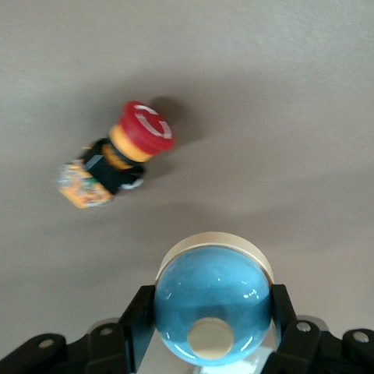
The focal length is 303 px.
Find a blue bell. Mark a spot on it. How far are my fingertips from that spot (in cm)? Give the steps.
Where the fingertips would meet: pixel (212, 297), depth ≈ 16.4 cm
Blue bell: pixel (213, 304), depth ≈ 13.1 cm
Ahead = object depth − fingertip depth = 13.1 − 16.4 = -3.3 cm
Right of the fingertips ≈ 0.3 cm
Down from the fingertips ≈ -0.9 cm
Straight-line distance = √(ahead² + right² + down²) = √((-3.3)² + 0.3² + (-0.9)²) = 3.4 cm
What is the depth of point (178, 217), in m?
0.237
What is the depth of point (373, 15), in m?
0.184
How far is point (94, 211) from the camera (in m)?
0.236
